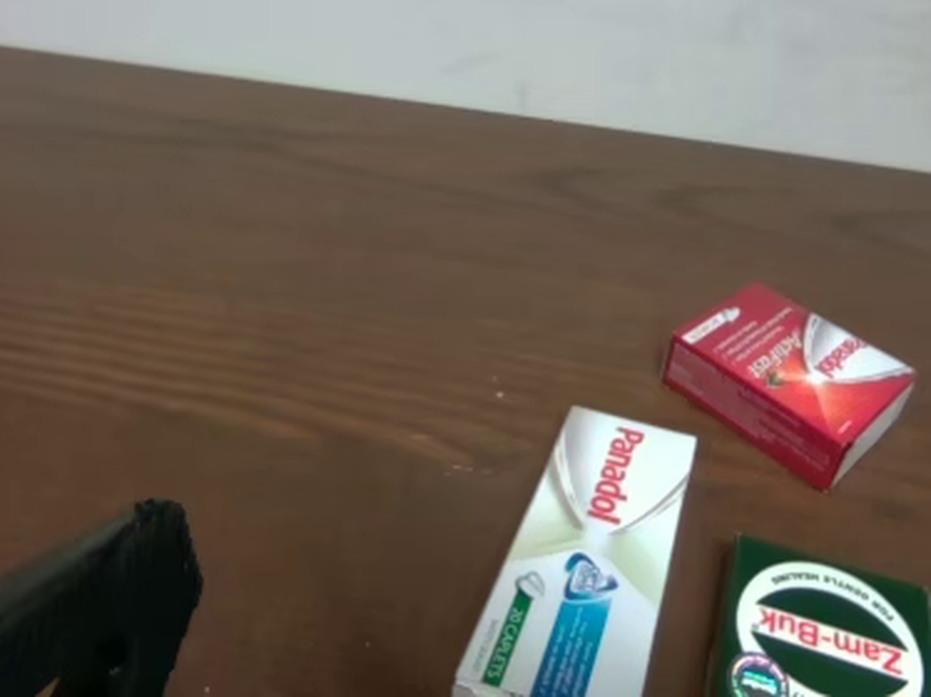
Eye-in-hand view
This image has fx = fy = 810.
If this photo were rotated 90 degrees clockwise, would the red Panadol box at (787,377) end up nearer the bottom or top?
bottom
If the two vertical halves of the frame changed places, would the red Panadol box at (787,377) be found to the left of the centre line?
yes
